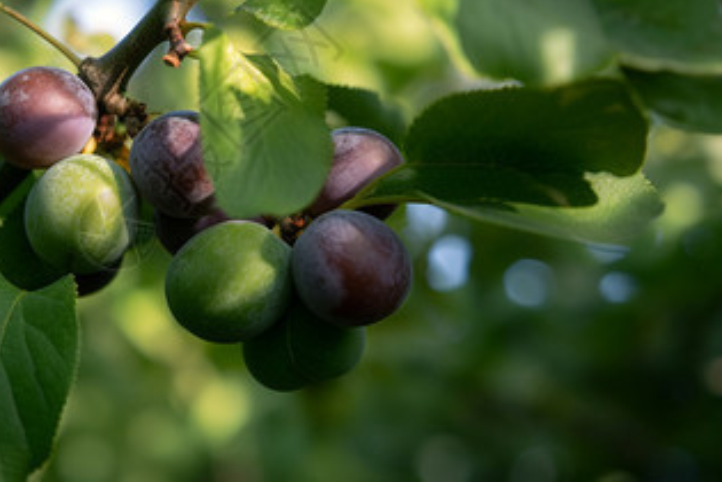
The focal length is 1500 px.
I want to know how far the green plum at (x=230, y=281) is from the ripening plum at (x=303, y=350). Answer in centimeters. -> 3.6
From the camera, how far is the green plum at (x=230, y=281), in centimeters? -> 42.3
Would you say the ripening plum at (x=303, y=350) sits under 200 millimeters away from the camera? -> No.
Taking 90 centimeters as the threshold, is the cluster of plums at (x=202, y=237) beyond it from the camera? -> No.
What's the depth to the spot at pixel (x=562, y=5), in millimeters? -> 370
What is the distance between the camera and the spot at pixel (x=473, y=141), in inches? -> 16.7
